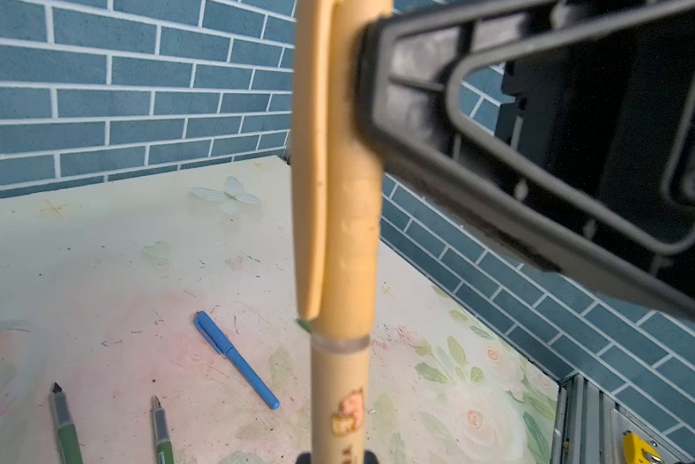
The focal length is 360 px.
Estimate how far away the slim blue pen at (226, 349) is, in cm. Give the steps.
True size ≈ 13.5 cm
Edge pixels: (196, 314), (277, 408)
Size in the image = √((277 - 196)² + (408 - 314)²) = 124 px
Depth = focal length · true size / size in the image = 360 · 13.5 / 124 = 39.2 cm
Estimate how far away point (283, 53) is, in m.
0.642
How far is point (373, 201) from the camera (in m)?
0.060
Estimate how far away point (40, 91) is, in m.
0.402
